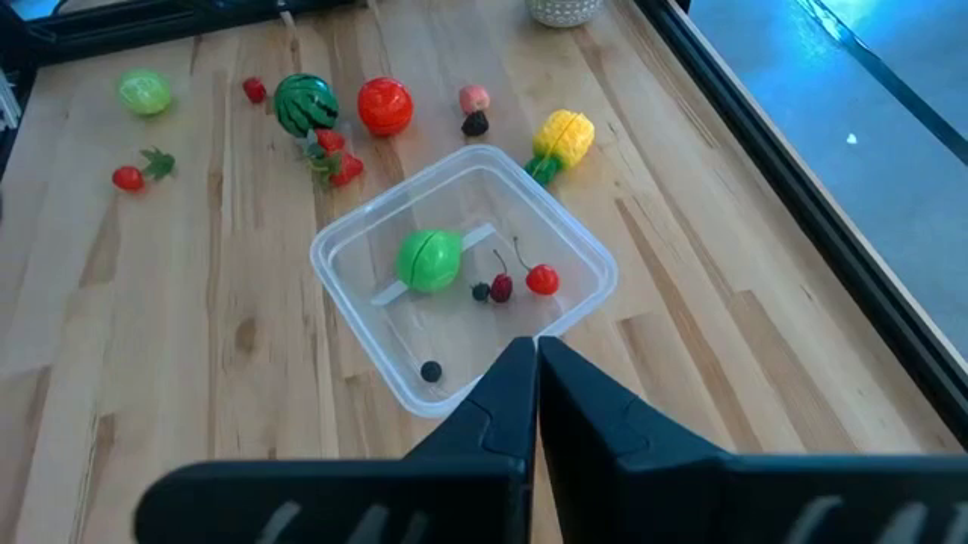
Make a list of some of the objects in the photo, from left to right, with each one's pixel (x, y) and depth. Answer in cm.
1. red toy tomato: [132, 179], 47.3 cm
2. green toy fruit: [142, 91], 51.1 cm
3. red toy strawberry: [253, 88], 53.0 cm
4. toy watermelon: [303, 103], 46.0 cm
5. red toy strawberry: [330, 141], 46.0 cm
6. red toy strawberry: [350, 166], 46.2 cm
7. red toy tomato: [384, 105], 47.4 cm
8. green toy fruit: [427, 260], 37.6 cm
9. clear plastic container: [430, 351], 38.1 cm
10. toy blueberry: [430, 370], 36.6 cm
11. red toy cherry: [501, 286], 39.0 cm
12. red toy cherry: [543, 280], 38.6 cm
13. yellow toy pineapple: [566, 136], 44.5 cm

